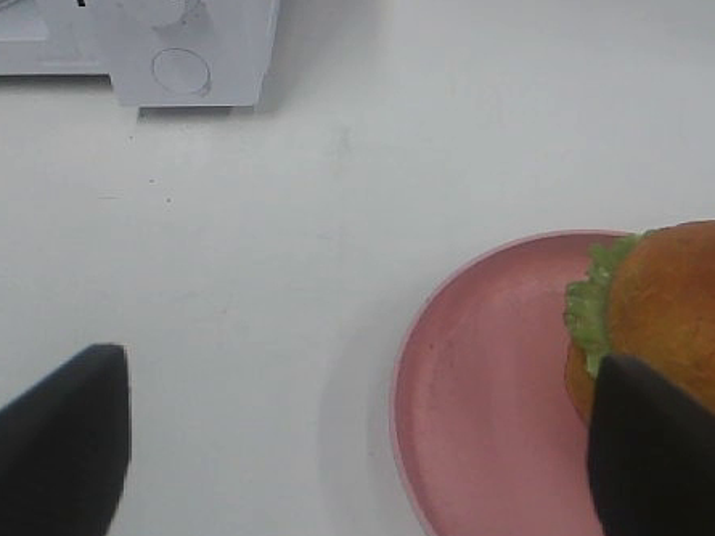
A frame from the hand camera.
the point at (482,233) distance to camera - 44.9 cm
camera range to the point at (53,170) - 49.6 cm
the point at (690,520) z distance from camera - 9.2 cm
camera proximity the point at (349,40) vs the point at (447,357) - The point at (447,357)
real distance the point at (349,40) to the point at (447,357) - 27.7 cm
